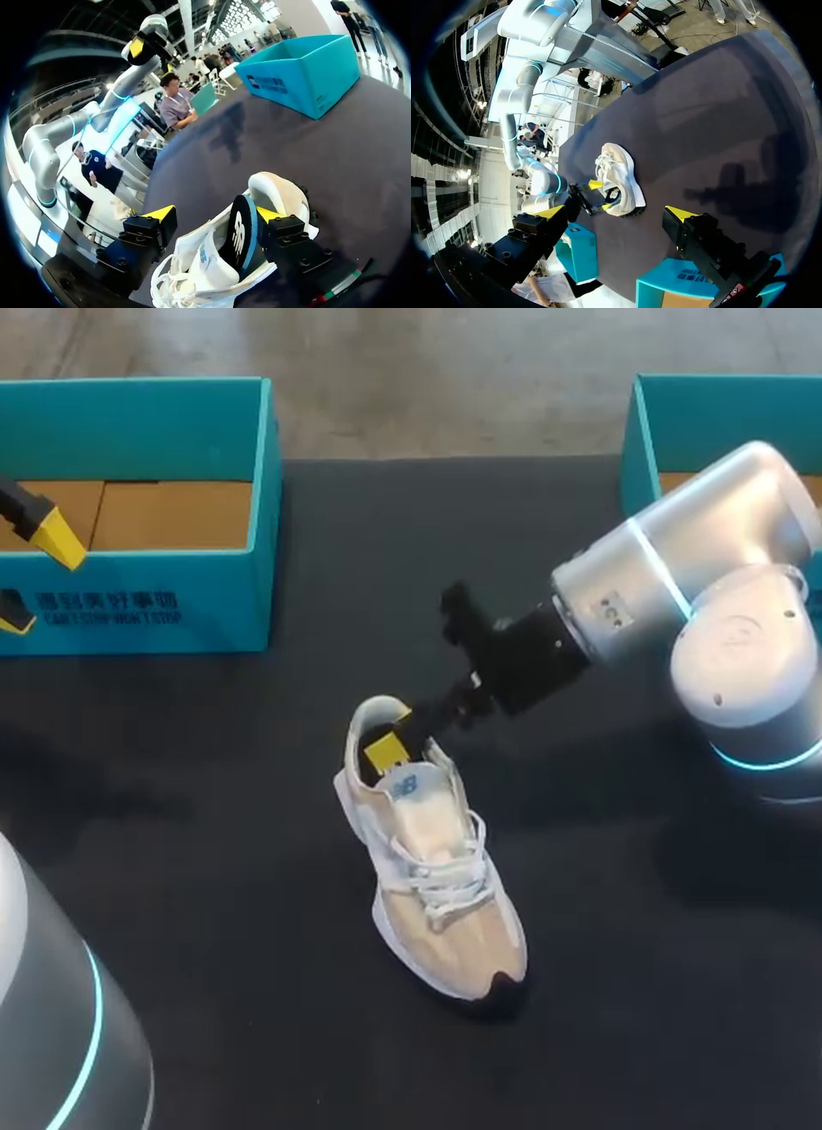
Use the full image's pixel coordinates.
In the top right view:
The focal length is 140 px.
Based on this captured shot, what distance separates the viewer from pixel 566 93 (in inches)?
127.80

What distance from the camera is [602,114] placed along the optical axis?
2.290 ft

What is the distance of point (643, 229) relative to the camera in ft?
1.328

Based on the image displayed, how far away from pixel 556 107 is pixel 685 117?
4.127 m

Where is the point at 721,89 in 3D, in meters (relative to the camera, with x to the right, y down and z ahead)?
(0.293, -0.185, 0.250)

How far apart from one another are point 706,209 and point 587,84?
9.516 feet

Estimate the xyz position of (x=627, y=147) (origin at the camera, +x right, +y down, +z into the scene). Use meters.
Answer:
(0.045, -0.035, 0.519)

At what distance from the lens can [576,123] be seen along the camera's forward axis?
2.697m

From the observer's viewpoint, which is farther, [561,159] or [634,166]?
[561,159]

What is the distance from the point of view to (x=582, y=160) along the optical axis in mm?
810

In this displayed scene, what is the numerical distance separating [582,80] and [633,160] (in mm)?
2588

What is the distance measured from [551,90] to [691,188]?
3.783 meters

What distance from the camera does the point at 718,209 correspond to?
0.783 ft

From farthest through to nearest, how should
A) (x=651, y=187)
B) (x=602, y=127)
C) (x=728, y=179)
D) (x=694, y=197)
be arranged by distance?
(x=602, y=127) > (x=651, y=187) > (x=694, y=197) > (x=728, y=179)

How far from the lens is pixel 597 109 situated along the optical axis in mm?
2350

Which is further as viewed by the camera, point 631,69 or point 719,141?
point 631,69

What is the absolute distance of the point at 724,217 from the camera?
22.1 centimetres
